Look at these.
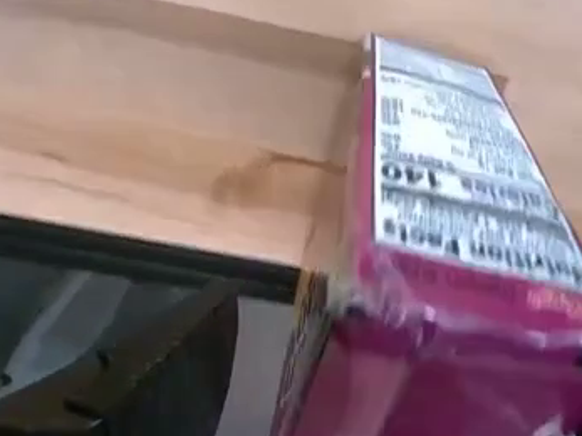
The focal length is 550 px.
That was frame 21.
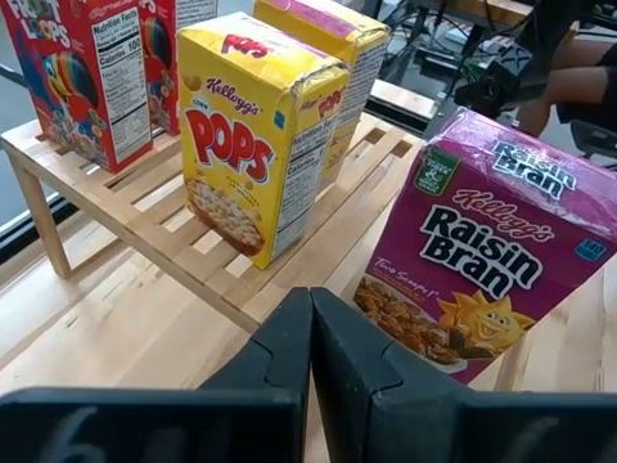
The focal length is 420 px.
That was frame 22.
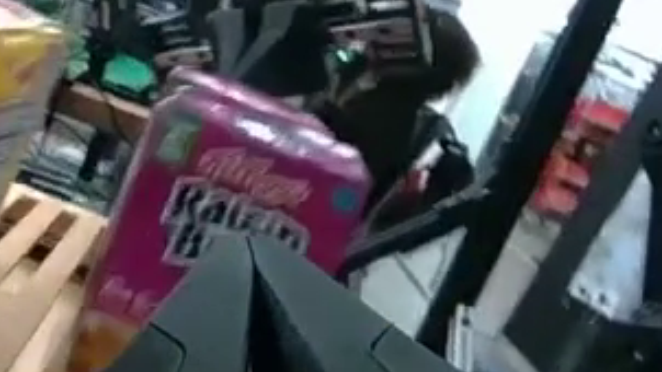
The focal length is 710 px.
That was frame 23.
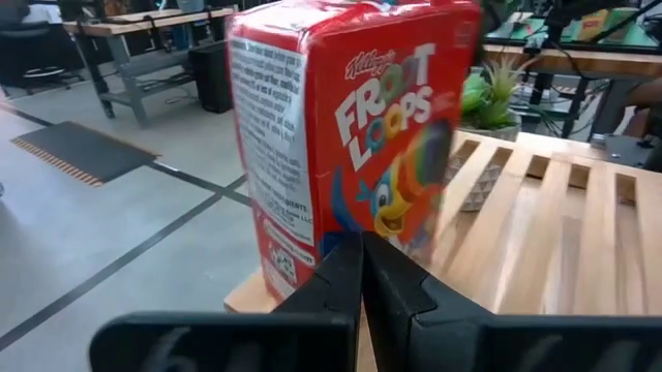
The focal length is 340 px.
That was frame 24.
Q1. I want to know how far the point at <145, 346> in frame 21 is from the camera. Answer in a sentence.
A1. The depth of the point at <145, 346> in frame 21 is 76 mm.

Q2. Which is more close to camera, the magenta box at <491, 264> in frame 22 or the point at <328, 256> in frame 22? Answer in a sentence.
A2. Out of the magenta box at <491, 264> in frame 22 and the point at <328, 256> in frame 22, closest to the camera is the magenta box at <491, 264> in frame 22.

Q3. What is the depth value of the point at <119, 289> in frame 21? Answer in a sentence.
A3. The range from the camera to the point at <119, 289> in frame 21 is 230 mm.

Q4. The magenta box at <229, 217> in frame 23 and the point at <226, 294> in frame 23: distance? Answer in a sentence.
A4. In the real scene, the magenta box at <229, 217> in frame 23 and the point at <226, 294> in frame 23 are separated by 151 mm, point to point.

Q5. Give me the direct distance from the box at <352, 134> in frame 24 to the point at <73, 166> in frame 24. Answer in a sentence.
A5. The vector from the box at <352, 134> in frame 24 to the point at <73, 166> in frame 24 has a length of 2650 mm.

